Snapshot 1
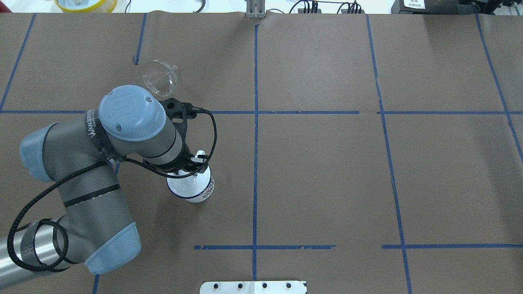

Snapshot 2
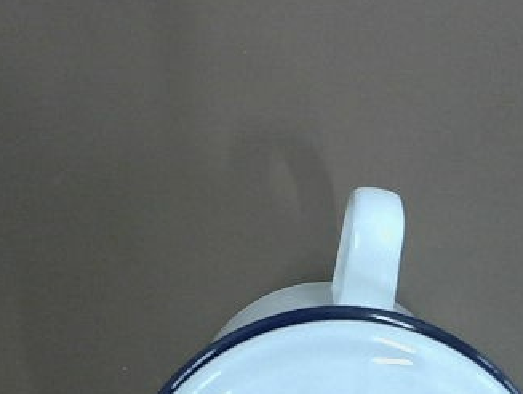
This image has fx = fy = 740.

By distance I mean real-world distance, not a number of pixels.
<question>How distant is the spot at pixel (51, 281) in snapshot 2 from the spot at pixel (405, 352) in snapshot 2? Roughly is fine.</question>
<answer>16 cm</answer>
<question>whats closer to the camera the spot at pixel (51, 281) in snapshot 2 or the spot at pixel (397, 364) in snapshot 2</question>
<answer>the spot at pixel (397, 364) in snapshot 2</answer>
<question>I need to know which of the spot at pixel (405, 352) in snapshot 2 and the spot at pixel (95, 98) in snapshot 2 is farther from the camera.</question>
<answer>the spot at pixel (95, 98) in snapshot 2</answer>
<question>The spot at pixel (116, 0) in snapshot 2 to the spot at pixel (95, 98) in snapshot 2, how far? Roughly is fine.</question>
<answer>4 cm</answer>
